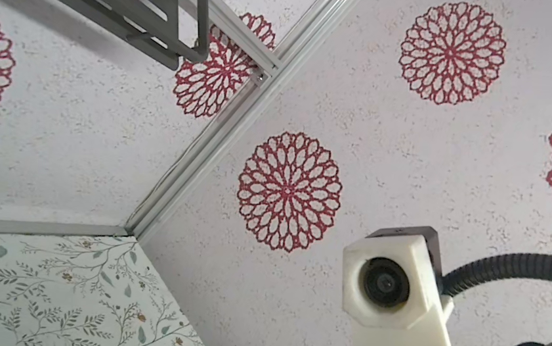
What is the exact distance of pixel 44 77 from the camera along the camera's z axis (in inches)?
22.77

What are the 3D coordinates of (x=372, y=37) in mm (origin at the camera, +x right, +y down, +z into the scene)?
(175, -229, 795)

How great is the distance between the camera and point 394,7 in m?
0.785

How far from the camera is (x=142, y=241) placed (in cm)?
90.4

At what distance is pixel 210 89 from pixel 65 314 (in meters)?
0.405

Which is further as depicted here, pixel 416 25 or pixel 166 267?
pixel 166 267

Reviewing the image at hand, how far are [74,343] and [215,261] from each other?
0.319m

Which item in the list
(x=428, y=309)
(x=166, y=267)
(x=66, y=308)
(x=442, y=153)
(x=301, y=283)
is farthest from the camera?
(x=166, y=267)

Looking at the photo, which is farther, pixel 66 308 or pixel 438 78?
pixel 438 78

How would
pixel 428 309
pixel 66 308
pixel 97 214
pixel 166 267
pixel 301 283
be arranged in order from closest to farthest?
pixel 428 309 < pixel 66 308 < pixel 301 283 < pixel 97 214 < pixel 166 267

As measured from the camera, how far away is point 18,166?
2.132ft

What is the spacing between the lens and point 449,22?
74.3cm

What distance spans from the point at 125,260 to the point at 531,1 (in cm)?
79.6

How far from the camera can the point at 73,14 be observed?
21.43 inches

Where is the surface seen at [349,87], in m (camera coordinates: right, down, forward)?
(0.134, -0.145, 0.800)

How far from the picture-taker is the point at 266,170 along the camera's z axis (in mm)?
845

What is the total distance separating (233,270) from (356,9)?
1.681ft

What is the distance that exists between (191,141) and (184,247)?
20.0 cm

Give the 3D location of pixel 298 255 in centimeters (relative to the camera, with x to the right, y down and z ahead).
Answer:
(4.2, 14.2, 79.8)

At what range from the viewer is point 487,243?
674 mm

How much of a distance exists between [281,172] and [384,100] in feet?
0.742

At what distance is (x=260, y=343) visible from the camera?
805mm
